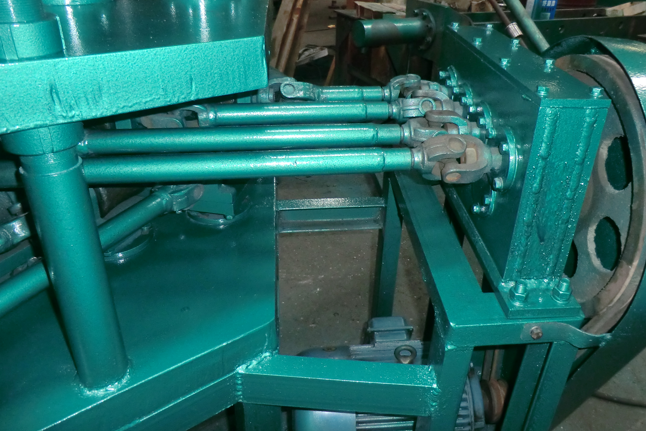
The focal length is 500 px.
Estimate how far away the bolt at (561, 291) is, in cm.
73.8
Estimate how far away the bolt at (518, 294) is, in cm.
73.0
